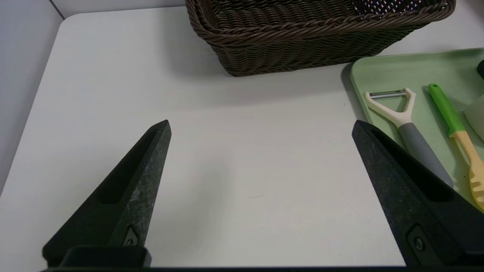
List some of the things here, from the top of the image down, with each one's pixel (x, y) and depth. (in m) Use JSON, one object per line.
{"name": "brown wicker basket", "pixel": [248, 37], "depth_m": 0.239}
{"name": "green tray", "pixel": [455, 71], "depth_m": 0.343}
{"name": "white cup", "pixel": [474, 114], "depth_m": 0.295}
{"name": "green and yellow spatula", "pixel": [457, 130], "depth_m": 0.285}
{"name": "peeler with grey handle", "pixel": [416, 145], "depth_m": 0.272}

